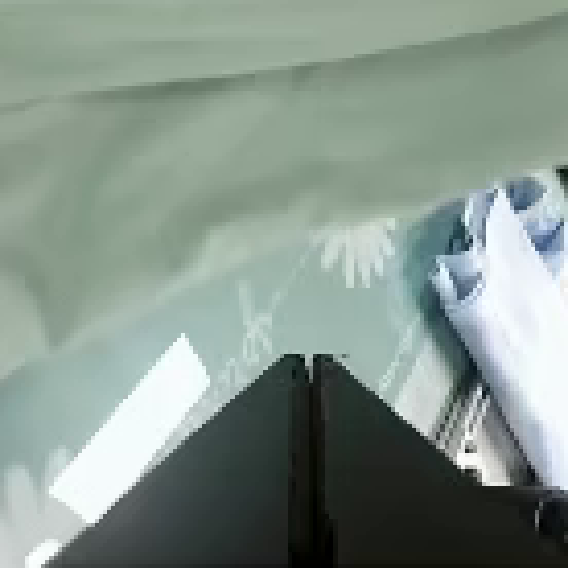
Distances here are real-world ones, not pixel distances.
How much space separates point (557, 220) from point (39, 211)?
528 millimetres

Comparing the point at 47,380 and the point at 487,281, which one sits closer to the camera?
the point at 47,380

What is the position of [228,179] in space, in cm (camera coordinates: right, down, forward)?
(-2.9, -5.6, 52.2)

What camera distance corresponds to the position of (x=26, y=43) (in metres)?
0.418

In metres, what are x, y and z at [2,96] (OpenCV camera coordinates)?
(-0.114, -0.076, 0.403)

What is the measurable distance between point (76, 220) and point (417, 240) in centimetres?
32.2

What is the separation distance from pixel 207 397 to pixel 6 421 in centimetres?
12.2

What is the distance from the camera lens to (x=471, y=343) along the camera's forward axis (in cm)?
70.2

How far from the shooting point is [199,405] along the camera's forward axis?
1.582 feet

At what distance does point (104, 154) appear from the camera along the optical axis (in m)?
0.448

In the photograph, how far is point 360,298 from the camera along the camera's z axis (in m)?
0.619

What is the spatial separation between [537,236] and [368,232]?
0.232m

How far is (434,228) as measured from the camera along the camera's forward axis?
0.716 m

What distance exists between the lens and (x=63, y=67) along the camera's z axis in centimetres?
43.3

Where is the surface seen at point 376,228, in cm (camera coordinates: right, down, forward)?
(6.1, -3.7, 64.7)

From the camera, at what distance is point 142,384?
1.480 feet

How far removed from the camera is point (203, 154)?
507mm

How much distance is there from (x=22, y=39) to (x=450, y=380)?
1.344ft

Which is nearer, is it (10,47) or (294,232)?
(10,47)

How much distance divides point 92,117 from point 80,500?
166mm

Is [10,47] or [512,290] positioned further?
[512,290]
